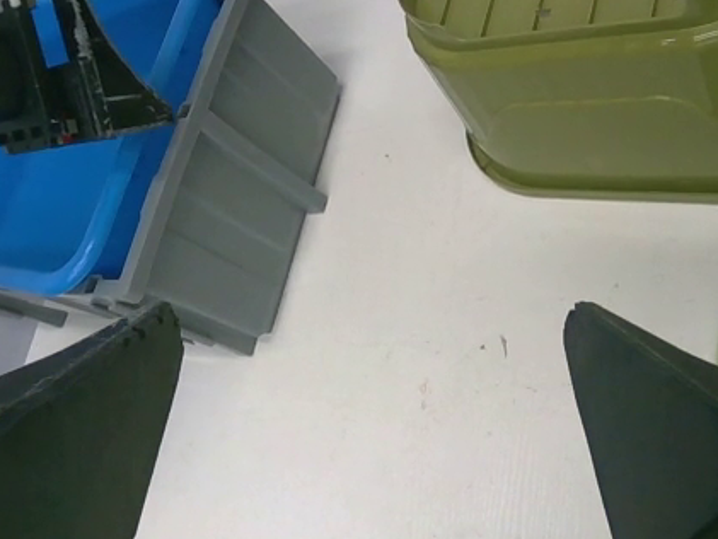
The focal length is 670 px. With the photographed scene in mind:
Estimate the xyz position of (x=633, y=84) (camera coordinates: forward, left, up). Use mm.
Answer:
(342, -146, 98)

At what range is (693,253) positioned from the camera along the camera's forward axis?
1.342 ft

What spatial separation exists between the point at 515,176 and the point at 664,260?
0.124 metres

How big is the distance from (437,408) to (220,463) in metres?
0.207

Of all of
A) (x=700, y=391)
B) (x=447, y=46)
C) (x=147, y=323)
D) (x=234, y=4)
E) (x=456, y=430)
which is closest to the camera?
(x=700, y=391)

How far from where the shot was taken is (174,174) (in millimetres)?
479

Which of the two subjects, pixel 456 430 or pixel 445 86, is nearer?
pixel 445 86

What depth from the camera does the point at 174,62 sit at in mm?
498

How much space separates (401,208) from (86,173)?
0.378 meters

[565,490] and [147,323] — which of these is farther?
[565,490]

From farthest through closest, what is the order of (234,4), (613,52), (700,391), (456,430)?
(234,4), (456,430), (613,52), (700,391)

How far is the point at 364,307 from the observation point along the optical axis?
54.2cm

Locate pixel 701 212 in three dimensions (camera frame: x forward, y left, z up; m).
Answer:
(0.415, -0.220, 0.037)

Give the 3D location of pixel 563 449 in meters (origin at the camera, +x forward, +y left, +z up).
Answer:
(0.412, -0.127, -0.111)

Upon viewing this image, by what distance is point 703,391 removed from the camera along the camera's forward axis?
0.304 feet

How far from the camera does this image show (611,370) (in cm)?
12.2

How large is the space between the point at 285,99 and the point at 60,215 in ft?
1.004

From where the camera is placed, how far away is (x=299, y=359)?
1.845ft

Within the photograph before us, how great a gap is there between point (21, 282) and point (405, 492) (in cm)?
30.8

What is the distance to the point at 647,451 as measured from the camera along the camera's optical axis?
0.349 ft

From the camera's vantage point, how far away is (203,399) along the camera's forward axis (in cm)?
60.9

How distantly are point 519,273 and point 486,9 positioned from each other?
18.6cm

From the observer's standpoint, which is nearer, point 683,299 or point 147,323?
point 147,323
